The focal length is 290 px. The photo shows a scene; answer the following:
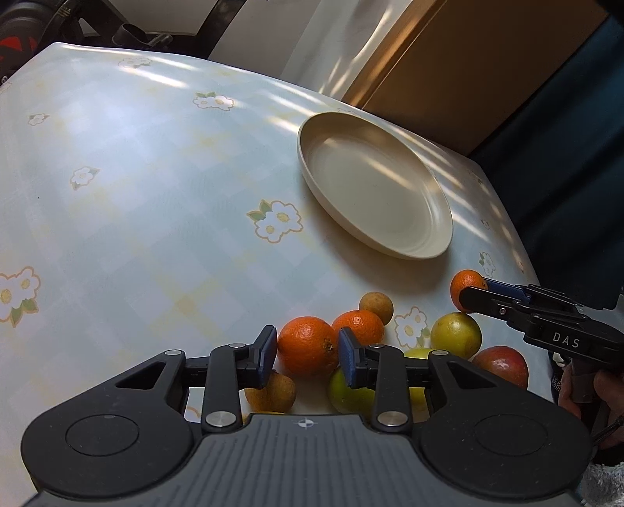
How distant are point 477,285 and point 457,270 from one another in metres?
0.11

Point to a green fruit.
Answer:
(343, 388)

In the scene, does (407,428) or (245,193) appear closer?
(407,428)

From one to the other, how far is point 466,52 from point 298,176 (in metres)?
0.40

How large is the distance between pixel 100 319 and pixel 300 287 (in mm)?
139

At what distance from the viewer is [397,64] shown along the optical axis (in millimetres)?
374

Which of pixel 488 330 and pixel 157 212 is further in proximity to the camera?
pixel 488 330

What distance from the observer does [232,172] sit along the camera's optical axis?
232mm

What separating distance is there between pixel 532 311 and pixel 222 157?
27.6 centimetres

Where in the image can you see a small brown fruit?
(270, 392)

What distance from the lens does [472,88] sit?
0.41m

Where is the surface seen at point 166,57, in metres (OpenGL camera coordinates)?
(-0.187, 0.276, -0.284)

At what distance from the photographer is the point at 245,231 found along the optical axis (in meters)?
0.21

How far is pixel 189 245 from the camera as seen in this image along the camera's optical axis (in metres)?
0.19

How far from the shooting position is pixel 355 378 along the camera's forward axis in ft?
0.33

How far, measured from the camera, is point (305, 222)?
0.793ft

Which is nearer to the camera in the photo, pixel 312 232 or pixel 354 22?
pixel 312 232

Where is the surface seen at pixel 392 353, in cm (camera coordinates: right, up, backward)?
(3.1, -3.2, -9.7)

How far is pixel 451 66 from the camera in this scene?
0.37 meters
